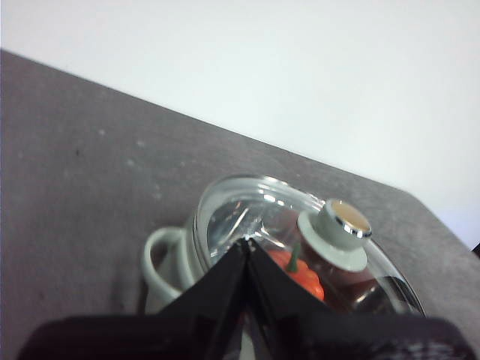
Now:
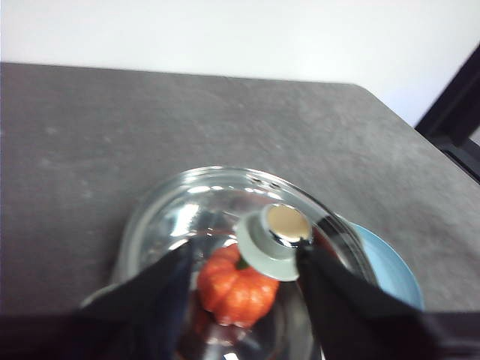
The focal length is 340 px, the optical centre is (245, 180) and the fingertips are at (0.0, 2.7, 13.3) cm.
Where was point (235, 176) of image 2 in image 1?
[297, 198]
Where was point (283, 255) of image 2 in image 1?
[343, 245]
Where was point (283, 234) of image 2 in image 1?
[347, 221]
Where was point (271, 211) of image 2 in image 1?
[337, 207]
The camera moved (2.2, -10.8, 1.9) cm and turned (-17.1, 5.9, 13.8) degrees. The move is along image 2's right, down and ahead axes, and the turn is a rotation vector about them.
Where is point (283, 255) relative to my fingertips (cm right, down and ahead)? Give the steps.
Same point in image 1: (343, 245)
Lens distortion: small
With the camera's turn undone = (343, 245) rotated by (17.1, -5.9, -13.8) degrees = (306, 123)
Parallax in y = 123 − 255 = -132 px
Pixels from centre = 123 − 180 = -57 px
Depth = (focal length × move down − pixels from centre × move ahead) / parallax = (340 × (-10.8) − (-57) × 1.9) / (-132) = (-3672 − (-108.3)) / (-132) = -3563.7 / (-132) = 27.0 cm
Right of the camera = (x − centre x) × depth / focal length = (283 − 245) × 27.0 / 340 = 3.0 cm
Down from the camera = (y − centre y) × depth / focal length = (255 − 180) × 27.0 / 340 = 6.0 cm
Offset = (right, down, depth) − fingertips = (3.0, 6.0, 27.0) − (0.0, 2.7, 13.3) = (3.0, 3.3, 13.7) cm
Between the fingers? no
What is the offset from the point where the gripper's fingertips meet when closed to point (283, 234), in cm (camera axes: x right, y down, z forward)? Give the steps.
Same point in image 1: (347, 221)
Lens distortion: small
With the camera's turn undone = (347, 221) rotated by (17.1, -5.9, -13.8) degrees = (306, 98)
Parallax in y = 98 − 234 = -136 px
Pixels from centre = 98 − 180 = -82 px
Depth = (focal length × move down − pixels from centre × move ahead) / parallax = (340 × (-10.8) − (-82) × 1.9) / (-136) = (-3672 − (-155.8)) / (-136) = -3516.2 / (-136) = 25.9 cm
Right of the camera = (x − centre x) × depth / focal length = (283 − 245) × 25.9 / 340 = 2.9 cm
Down from the camera = (y − centre y) × depth / focal length = (234 − 180) × 25.9 / 340 = 4.1 cm
Offset = (right, down, depth) − fingertips = (2.9, 4.1, 25.9) − (0.0, 2.7, 13.3) = (2.9, 1.4, 12.6) cm
Between the fingers? no
